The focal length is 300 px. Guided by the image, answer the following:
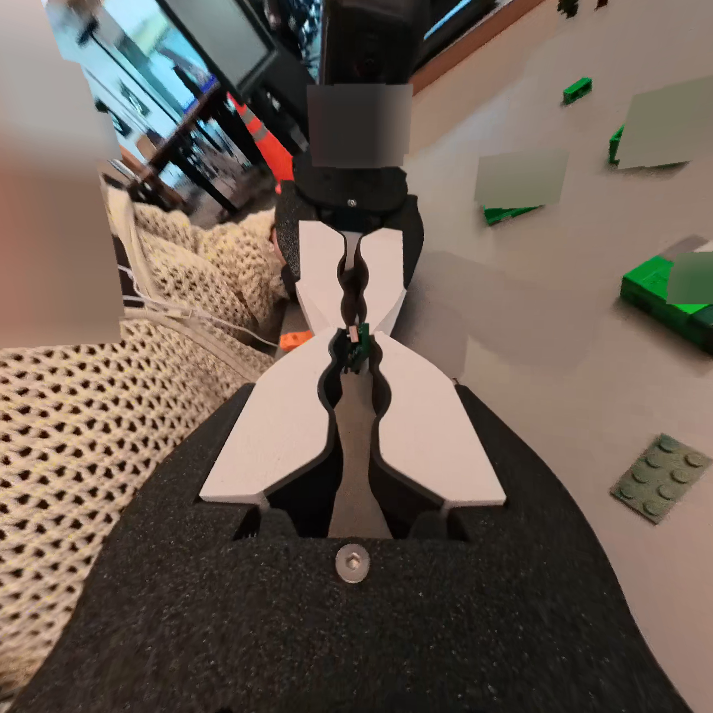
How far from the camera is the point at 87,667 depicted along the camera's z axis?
0.128ft

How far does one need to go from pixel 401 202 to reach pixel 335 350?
12.4 centimetres

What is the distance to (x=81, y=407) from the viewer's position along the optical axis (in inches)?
6.39

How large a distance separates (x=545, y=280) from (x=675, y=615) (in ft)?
0.517

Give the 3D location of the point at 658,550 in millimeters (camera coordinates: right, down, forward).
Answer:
(111, 72, 111)

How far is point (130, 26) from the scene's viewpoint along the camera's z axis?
364.6 centimetres

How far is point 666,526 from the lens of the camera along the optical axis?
0.112 meters

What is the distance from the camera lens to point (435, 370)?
100 mm

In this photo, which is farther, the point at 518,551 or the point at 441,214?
the point at 441,214

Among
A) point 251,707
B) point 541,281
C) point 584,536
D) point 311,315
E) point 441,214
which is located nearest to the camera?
point 251,707

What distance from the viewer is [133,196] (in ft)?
10.585

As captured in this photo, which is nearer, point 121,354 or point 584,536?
point 584,536

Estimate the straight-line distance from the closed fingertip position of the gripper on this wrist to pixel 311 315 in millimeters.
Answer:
33

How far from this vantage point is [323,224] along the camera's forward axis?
0.178 meters

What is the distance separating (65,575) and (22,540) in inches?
1.03

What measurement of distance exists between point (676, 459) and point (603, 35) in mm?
358

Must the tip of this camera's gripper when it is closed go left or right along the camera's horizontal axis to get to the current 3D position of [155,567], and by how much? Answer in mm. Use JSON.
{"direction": "left", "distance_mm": 35}

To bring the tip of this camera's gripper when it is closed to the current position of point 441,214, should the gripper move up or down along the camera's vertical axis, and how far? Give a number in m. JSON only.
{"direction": "up", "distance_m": 0.117}

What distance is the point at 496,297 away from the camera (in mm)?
197

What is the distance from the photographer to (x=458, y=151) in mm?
296

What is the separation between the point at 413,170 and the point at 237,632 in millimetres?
382

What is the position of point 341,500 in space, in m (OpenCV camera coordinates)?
(-0.009, 0.091, 0.189)

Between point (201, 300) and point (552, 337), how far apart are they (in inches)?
10.19

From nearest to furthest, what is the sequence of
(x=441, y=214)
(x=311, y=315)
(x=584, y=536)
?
(x=584, y=536) → (x=311, y=315) → (x=441, y=214)

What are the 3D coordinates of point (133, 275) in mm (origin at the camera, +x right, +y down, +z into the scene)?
(-161, -58, 216)

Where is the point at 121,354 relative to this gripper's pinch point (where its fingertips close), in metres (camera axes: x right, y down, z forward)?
(-0.146, 0.008, 0.042)

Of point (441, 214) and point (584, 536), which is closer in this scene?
point (584, 536)
